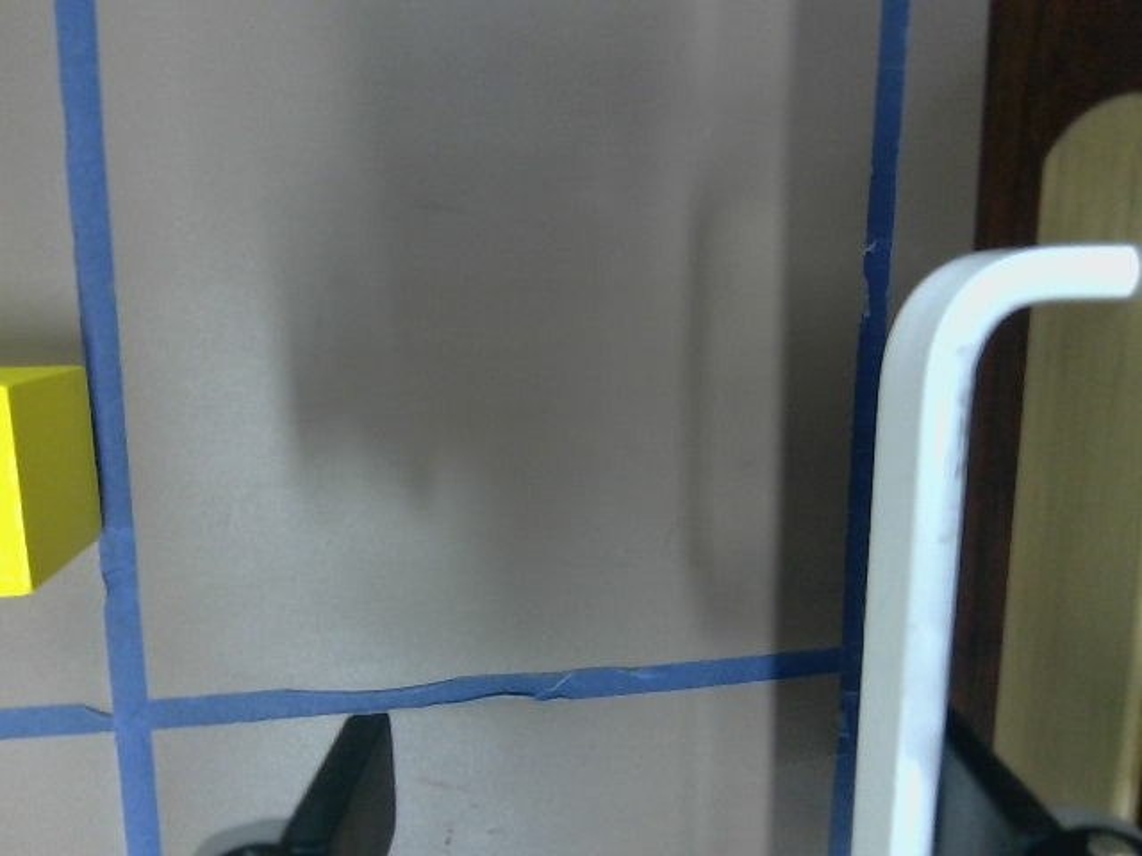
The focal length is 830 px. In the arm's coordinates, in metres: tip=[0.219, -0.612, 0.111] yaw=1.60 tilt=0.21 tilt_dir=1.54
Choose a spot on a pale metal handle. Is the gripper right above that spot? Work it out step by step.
Pale metal handle: pixel (910, 537)
Spot straight below the gripper: (542, 562)
Offset right in the picture: about 0.045 m
Offset up in the picture: about 0.040 m
Picture right, in the arm's axes = (cos(yaw), sin(yaw)) = (cos(1.60), sin(1.60)) = (-0.029, 1.000)
Picture up, in the arm's axes = (-sin(yaw), cos(yaw)) = (-1.000, -0.029)
Move = offset right * picture right + offset up * picture up = 0.045 * (-0.029, 1.000) + 0.040 * (-1.000, -0.029) = (-0.041, 0.044) m
Goal = tip + move = (0.219, -0.612) + (-0.041, 0.044) = (0.178, -0.568) m
Length of the move = sqrt((-0.041)^2 + 0.044^2) = 0.060 m
Lined up (within 0.02 m)? 0.060 >= 0.02, so no
